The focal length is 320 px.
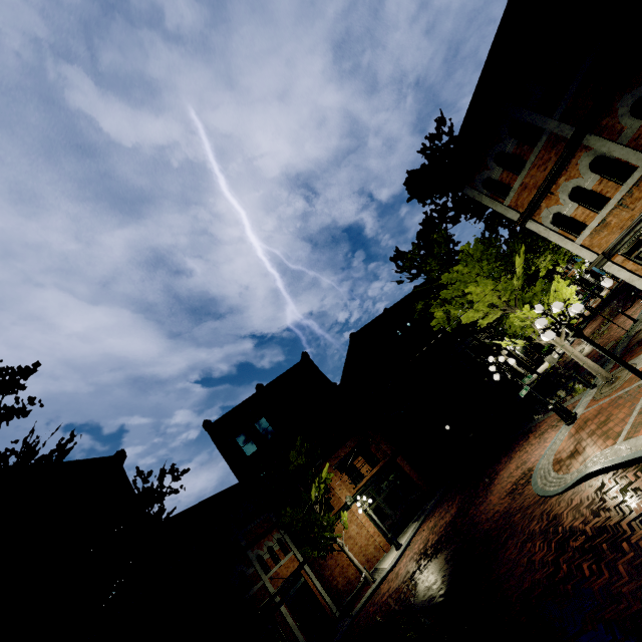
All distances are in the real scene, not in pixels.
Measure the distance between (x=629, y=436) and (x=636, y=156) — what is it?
302 inches

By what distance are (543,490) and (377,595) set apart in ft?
37.4

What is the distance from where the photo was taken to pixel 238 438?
25.8 m

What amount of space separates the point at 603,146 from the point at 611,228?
2543mm

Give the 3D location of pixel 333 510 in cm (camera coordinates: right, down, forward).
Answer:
(90, 1364, 2316)

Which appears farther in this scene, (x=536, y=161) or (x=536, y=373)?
(x=536, y=373)

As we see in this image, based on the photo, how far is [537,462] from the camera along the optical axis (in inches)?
496

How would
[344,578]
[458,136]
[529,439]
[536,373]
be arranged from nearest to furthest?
[458,136], [529,439], [344,578], [536,373]

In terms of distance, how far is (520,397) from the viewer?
88.4ft

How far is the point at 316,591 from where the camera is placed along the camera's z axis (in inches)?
774

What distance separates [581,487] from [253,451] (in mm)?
21505

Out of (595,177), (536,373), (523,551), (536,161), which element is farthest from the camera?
(536,373)

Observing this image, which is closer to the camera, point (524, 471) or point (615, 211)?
point (615, 211)

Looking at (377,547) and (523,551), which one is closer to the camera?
(523,551)

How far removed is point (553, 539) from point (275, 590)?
1624 cm

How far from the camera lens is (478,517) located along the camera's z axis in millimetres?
13219

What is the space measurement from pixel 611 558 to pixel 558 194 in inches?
411

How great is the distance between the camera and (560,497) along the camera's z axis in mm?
9086

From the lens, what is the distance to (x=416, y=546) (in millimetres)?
17516

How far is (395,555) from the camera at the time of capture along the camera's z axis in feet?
62.5

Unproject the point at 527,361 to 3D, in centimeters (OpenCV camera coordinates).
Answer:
(2046, 403, 3186)

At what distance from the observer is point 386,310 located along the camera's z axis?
34.2 meters

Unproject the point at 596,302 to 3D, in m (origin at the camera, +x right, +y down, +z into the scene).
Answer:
(30.43, -2.05, 35.47)
